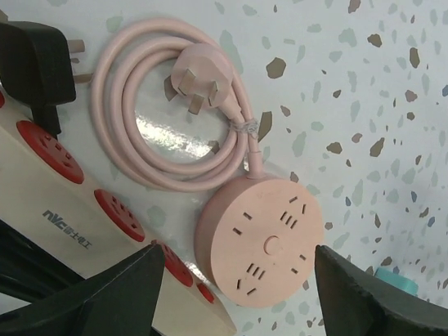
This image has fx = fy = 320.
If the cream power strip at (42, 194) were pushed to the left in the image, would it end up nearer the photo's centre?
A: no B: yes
A
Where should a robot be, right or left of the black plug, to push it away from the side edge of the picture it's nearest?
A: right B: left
B
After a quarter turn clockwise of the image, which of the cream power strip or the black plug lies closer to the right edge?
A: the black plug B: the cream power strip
A
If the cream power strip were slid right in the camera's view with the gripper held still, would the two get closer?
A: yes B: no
A
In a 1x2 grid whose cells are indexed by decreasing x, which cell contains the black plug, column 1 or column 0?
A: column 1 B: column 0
A
